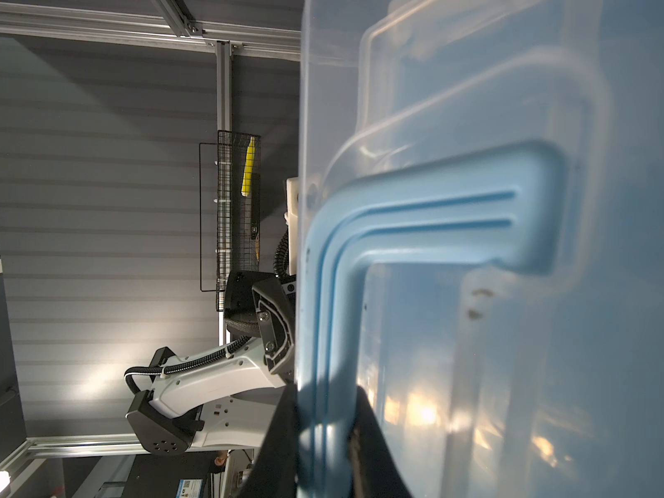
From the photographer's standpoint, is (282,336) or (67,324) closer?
(282,336)

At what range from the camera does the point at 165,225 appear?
724 millimetres

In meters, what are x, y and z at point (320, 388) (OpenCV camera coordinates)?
(-0.003, 0.035, 0.076)

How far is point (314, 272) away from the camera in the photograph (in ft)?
0.244

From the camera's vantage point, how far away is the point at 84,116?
0.666 meters

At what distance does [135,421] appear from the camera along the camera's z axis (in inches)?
14.40

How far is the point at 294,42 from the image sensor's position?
67.7 cm

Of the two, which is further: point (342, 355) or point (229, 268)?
point (229, 268)

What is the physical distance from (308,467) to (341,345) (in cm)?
3.3

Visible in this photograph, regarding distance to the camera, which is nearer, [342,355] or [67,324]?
[342,355]

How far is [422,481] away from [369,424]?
178 mm

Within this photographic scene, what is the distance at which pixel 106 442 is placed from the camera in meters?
0.778

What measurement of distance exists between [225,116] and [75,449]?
37.00 inches

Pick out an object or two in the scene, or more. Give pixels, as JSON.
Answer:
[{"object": "handle", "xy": [438, 216]}]

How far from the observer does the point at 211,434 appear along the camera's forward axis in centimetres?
43.0

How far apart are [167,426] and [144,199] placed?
54.3 cm

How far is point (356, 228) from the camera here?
68 millimetres

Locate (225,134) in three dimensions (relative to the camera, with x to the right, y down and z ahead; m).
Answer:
(-0.267, -0.268, 0.686)
